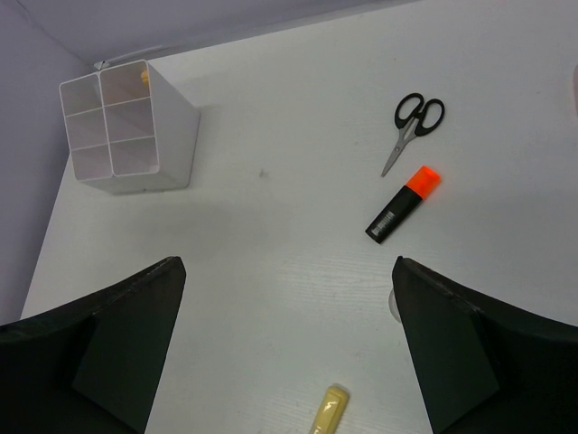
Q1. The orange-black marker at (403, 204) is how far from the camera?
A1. About 16.2 inches from the camera.

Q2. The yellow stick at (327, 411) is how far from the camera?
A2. About 15.2 inches from the camera.

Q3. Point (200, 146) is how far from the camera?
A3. About 23.3 inches from the camera.

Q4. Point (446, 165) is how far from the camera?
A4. About 16.4 inches from the camera.

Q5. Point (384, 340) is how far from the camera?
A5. About 15.5 inches from the camera.

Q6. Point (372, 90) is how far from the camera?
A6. About 19.1 inches from the camera.

